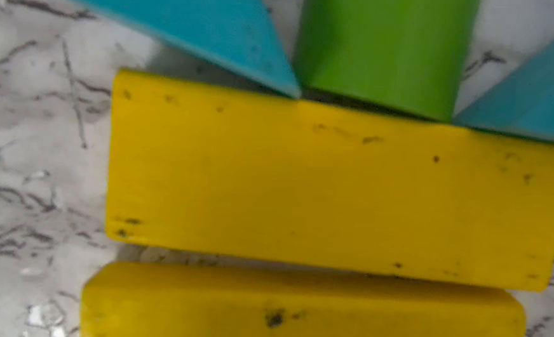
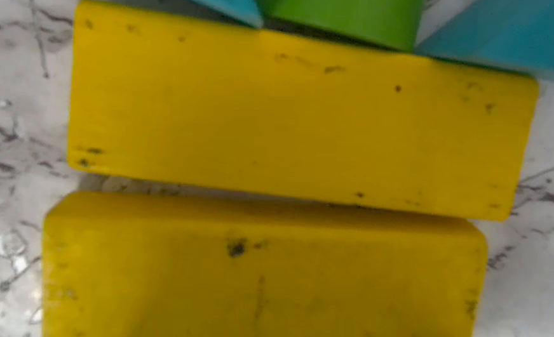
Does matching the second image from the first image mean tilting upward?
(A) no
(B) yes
A
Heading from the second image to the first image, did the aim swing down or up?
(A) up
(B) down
A
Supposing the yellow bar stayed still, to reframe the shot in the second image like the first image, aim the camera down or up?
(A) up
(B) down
A
